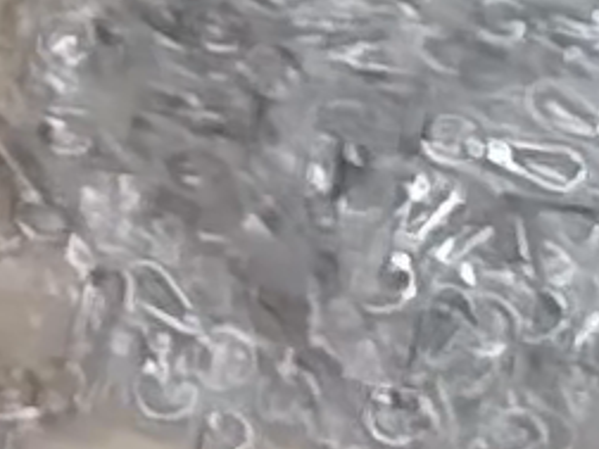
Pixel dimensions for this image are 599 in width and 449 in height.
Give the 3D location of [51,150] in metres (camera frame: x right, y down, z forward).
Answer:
(-0.091, -0.027, 0.610)

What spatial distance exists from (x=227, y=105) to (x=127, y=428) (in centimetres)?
12.0

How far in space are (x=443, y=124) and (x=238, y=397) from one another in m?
0.117

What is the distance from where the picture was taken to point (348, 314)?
550 mm

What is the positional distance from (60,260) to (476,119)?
0.517 ft

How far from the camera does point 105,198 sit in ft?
1.863

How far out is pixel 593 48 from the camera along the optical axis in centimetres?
59.0

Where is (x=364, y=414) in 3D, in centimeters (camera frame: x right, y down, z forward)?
(2.2, 6.3, 54.3)

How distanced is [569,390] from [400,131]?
4.21 inches

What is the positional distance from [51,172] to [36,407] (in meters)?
0.094

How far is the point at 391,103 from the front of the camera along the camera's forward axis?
57.7cm

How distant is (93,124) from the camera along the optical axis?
0.616m

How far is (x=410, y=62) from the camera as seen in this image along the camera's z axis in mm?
590

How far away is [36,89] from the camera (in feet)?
2.046

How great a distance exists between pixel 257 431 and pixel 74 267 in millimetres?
90

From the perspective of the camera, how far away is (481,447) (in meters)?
0.539

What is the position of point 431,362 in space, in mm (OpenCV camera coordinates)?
(44, 46, 541)

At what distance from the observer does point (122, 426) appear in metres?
0.551
